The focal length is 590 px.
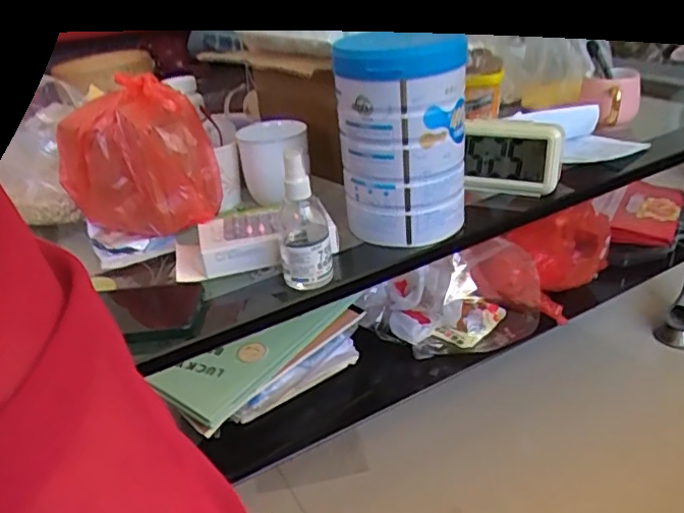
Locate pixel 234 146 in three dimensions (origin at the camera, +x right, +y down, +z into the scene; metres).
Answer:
(-0.120, -0.123, 0.660)

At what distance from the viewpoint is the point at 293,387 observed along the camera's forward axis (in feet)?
2.32

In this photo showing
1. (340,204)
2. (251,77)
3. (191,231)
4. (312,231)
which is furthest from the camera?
(251,77)

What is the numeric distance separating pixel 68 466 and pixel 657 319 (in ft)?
3.08

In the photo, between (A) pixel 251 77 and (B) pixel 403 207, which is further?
(A) pixel 251 77

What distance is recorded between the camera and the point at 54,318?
0.19 meters

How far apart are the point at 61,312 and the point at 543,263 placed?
696mm

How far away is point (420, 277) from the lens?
0.73 metres

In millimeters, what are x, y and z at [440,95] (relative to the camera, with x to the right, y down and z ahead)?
(75, -123, 451)

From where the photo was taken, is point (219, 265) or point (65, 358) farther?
point (219, 265)

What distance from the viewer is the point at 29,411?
174 mm

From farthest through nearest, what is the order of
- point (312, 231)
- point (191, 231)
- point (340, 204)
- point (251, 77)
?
1. point (251, 77)
2. point (340, 204)
3. point (191, 231)
4. point (312, 231)

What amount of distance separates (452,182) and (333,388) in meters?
0.33

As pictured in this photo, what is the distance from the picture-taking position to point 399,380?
2.516 feet

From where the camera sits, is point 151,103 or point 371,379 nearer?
point 151,103

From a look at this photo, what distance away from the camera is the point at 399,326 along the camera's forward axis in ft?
2.53

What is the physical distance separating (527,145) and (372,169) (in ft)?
0.49

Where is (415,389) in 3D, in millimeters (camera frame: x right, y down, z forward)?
(96, 173, 767)

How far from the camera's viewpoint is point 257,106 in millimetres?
774

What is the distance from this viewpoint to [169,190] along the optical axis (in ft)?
1.90

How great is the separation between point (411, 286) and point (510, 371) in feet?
0.90

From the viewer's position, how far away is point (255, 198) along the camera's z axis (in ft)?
2.17

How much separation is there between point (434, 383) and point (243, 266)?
1.137 ft
